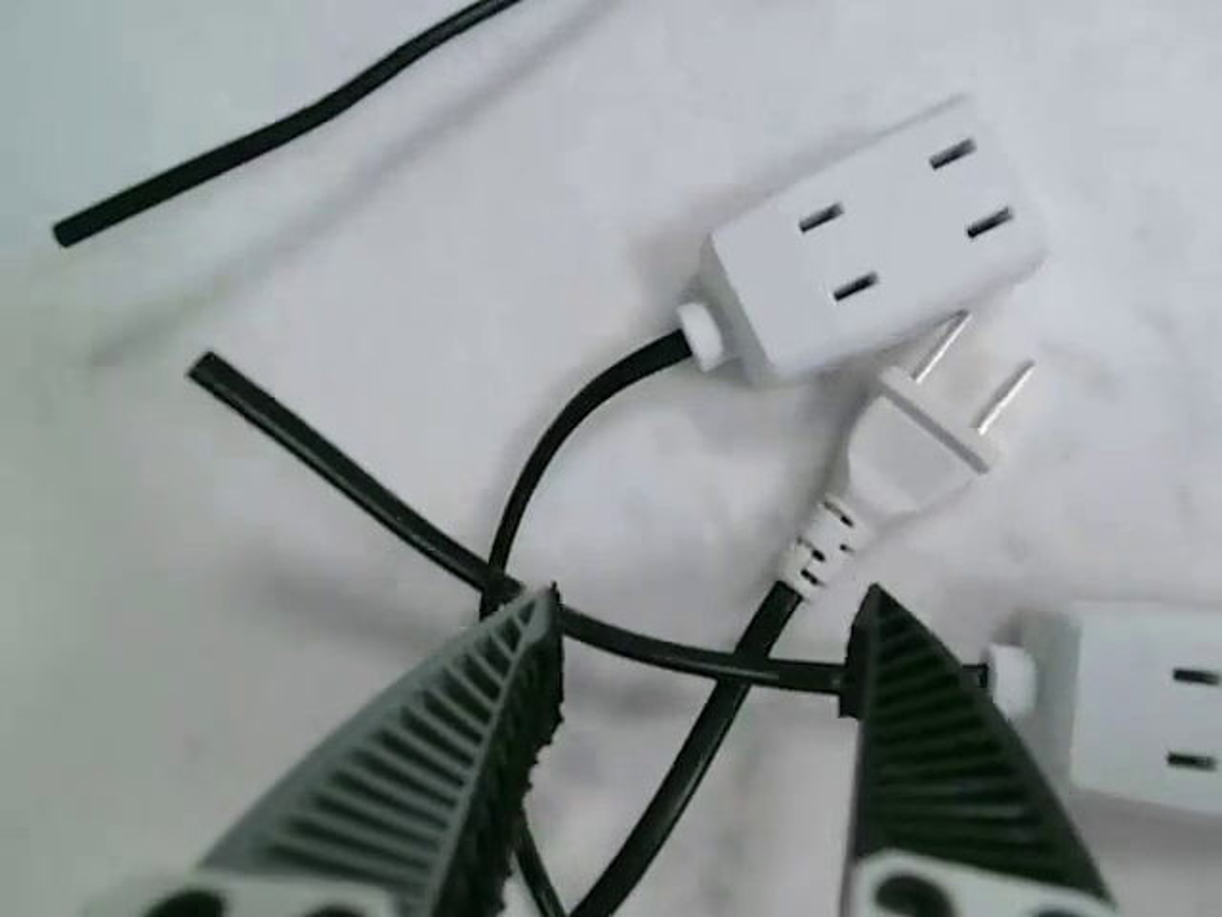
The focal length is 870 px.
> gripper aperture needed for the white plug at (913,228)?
A grasp on the white plug at (913,228) requires a jaw opening of about 27 mm.
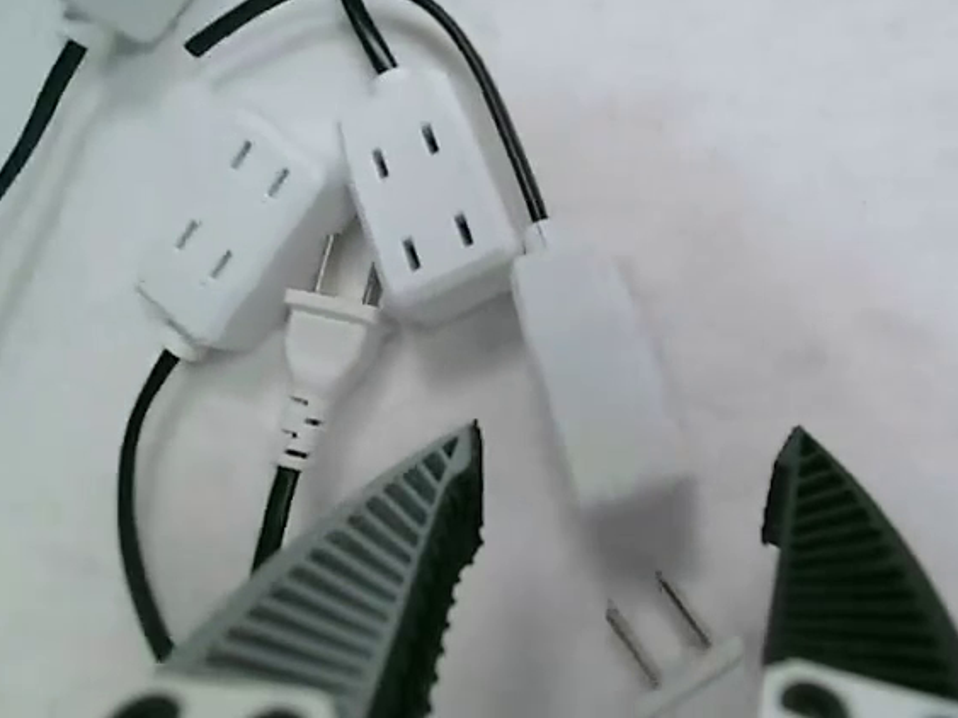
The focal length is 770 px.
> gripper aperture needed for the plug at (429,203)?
A grasp on the plug at (429,203) requires a jaw opening of about 26 mm.
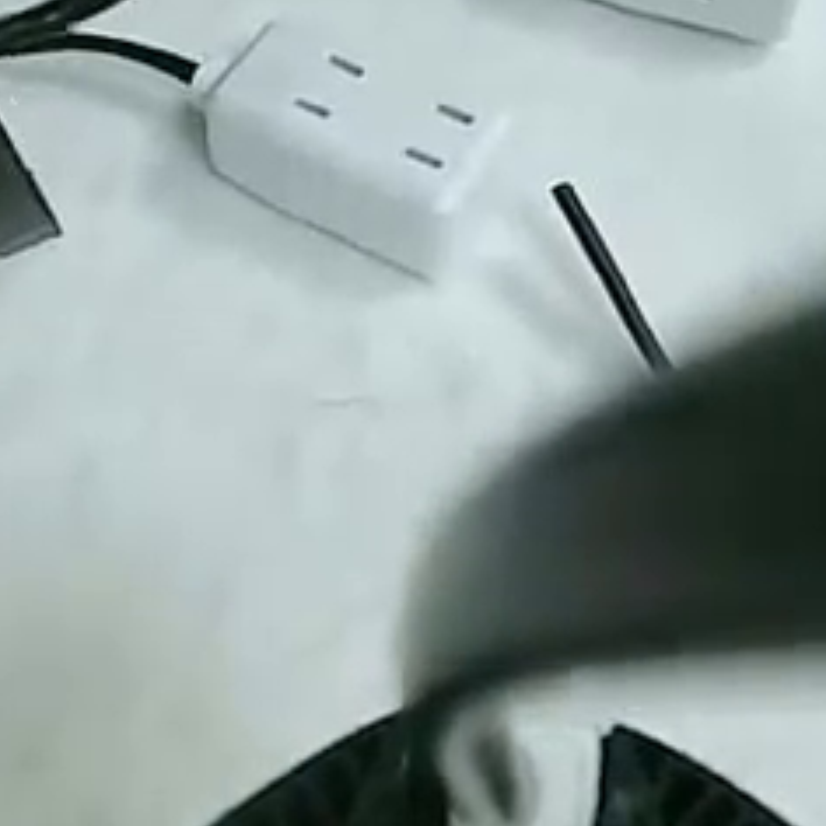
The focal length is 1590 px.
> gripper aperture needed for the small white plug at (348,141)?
A grasp on the small white plug at (348,141) requires a jaw opening of about 32 mm.
